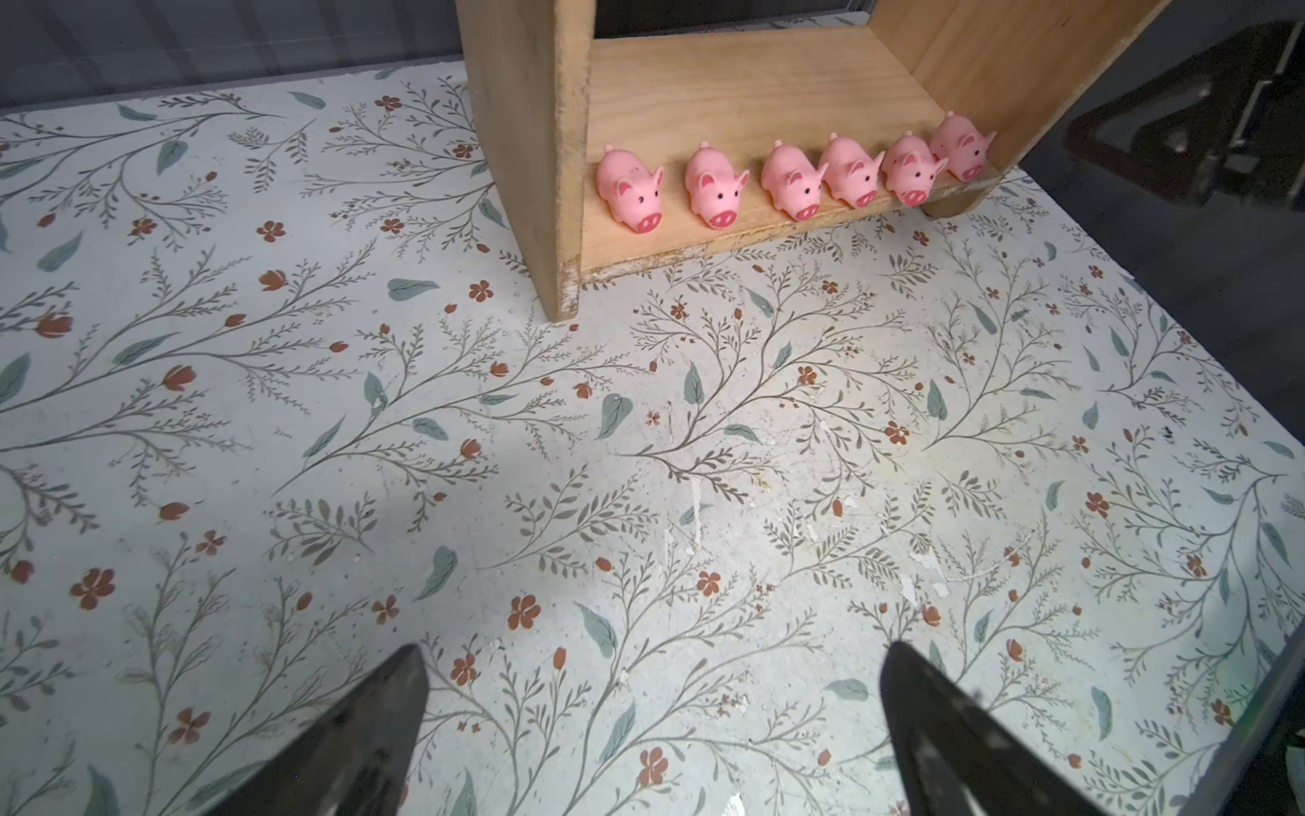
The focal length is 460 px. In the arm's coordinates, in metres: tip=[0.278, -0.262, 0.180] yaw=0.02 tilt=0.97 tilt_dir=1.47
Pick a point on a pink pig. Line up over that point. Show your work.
Pink pig: at (627, 185)
Going straight down, the gripper lands at: (596, 673)
Error right in the image ≈ 0.000 m
Error up in the image ≈ 0.226 m
Image right, in the arm's axes = (cos(yaw), sin(yaw)) = (cos(0.02), sin(0.02)) = (1.000, 0.020)
Image up, in the arm's axes = (-sin(yaw), cos(yaw)) = (-0.020, 1.000)
Move = error right · image right + error up · image up = 0.000 · (1.000, 0.020) + 0.226 · (-0.020, 1.000) = (-0.005, 0.226) m
Goal = tip + move = (0.278, -0.262) + (-0.005, 0.226) = (0.273, -0.036) m
Distance to move = √((-0.005)² + 0.226²) = 0.226 m
Already lined up (within 0.02 m)? 0.226 ≥ 0.02, so no
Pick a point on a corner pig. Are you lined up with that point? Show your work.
Corner pig: at (913, 168)
Going straight down, the gripper lands at: (596, 673)
Error right in the image ≈ 0.203 m
Error up in the image ≈ 0.291 m
Image right, in the arm's axes = (cos(yaw), sin(yaw)) = (cos(0.02), sin(0.02)) = (1.000, 0.020)
Image up, in the arm's axes = (-sin(yaw), cos(yaw)) = (-0.020, 1.000)
Move = error right · image right + error up · image up = 0.203 · (1.000, 0.020) + 0.291 · (-0.020, 1.000) = (0.197, 0.295) m
Goal = tip + move = (0.278, -0.262) + (0.197, 0.295) = (0.475, 0.033) m
Distance to move = √(0.197² + 0.295²) = 0.355 m
Lined up (within 0.02 m)? 0.355 ≥ 0.02, so no
